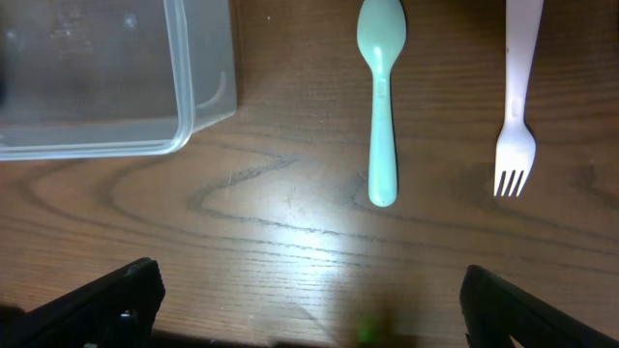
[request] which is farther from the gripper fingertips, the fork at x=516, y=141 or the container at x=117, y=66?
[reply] The container.
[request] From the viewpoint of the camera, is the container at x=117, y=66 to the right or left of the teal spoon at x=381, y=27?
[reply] Left.
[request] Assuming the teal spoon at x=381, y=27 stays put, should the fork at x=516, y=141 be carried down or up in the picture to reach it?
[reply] Up.
